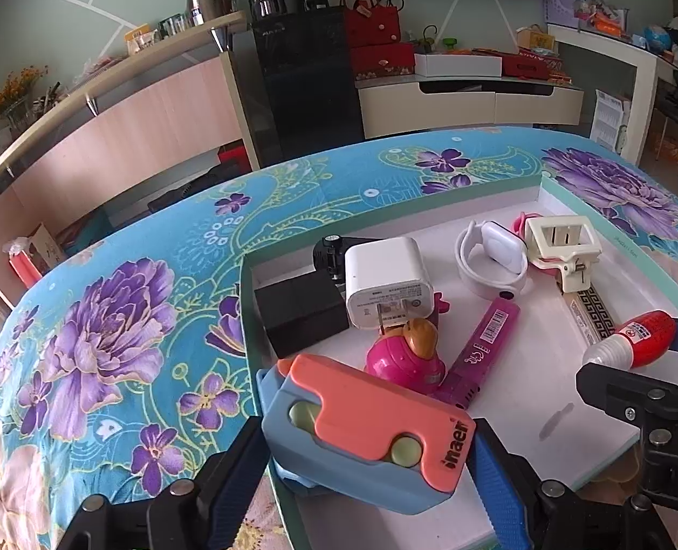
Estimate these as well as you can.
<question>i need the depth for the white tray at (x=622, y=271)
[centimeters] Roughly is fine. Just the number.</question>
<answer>20</answer>
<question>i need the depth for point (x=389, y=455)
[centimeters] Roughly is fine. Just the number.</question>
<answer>9</answer>
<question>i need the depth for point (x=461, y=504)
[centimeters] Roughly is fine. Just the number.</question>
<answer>12</answer>
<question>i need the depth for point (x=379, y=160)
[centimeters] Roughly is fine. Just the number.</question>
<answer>38</answer>
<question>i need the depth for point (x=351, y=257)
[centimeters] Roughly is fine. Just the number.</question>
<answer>18</answer>
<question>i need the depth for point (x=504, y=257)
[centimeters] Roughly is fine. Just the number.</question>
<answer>22</answer>
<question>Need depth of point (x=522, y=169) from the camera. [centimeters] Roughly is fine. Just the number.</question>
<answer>34</answer>
